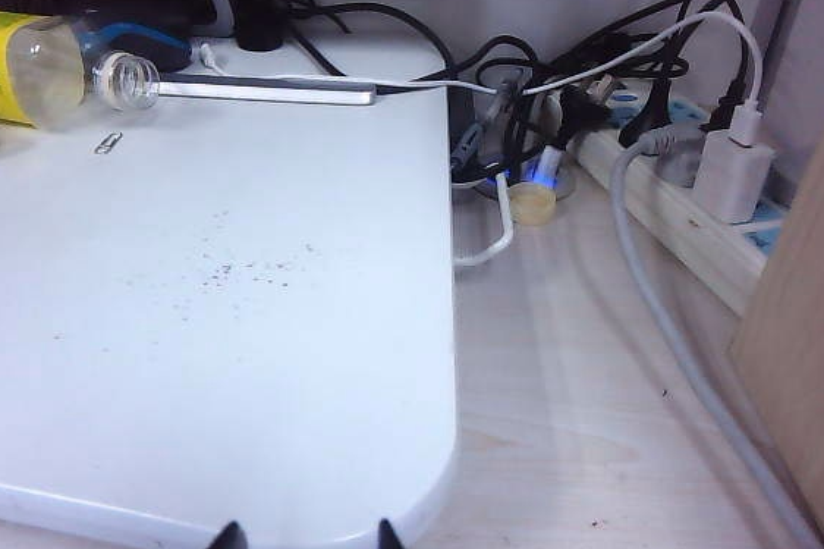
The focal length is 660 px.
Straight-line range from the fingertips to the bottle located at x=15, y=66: 14.5 in.
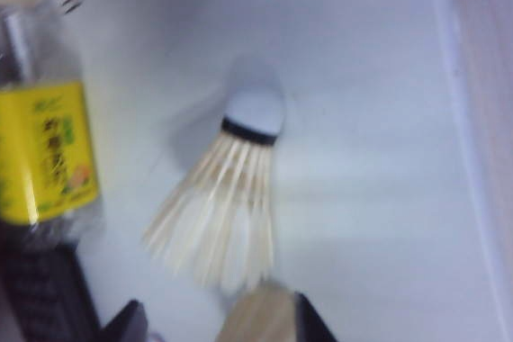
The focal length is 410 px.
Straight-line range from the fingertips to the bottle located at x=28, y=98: 8.3 in.
